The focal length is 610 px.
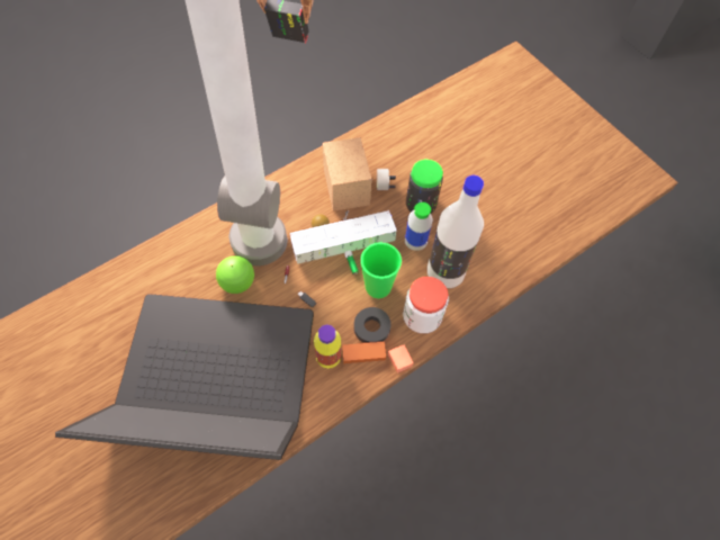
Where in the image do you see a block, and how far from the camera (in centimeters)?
(401,359), 112.0 centimeters

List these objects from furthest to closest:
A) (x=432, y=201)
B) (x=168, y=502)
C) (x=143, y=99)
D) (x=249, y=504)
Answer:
(x=143, y=99) → (x=249, y=504) → (x=432, y=201) → (x=168, y=502)

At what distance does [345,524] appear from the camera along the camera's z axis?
1.57m

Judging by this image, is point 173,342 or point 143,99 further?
point 143,99

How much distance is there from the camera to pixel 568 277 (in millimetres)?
1919

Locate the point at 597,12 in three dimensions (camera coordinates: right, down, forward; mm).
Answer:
(965, -1042, 2484)

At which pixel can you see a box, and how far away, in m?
(347, 173), 1.221 m

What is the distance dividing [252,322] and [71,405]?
0.35m

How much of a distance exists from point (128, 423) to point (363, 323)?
440 mm

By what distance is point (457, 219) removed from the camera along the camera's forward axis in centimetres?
102.7

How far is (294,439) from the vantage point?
1.07 m

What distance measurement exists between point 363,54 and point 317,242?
137.8cm

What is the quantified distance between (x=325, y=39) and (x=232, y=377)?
5.498 feet

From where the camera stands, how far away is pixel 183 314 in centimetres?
116.1

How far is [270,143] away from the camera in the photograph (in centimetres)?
213.6

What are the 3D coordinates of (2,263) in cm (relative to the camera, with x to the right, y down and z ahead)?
(-110.4, -1.9, 189.5)

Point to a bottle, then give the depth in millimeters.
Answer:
(419,227), 1176 millimeters

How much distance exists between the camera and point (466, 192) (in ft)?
3.18

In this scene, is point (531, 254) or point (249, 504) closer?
point (531, 254)

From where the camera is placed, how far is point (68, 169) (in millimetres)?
2066
